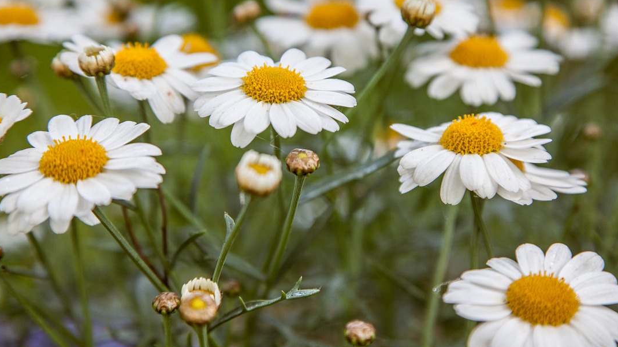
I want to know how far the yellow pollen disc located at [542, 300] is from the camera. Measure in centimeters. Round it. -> 19
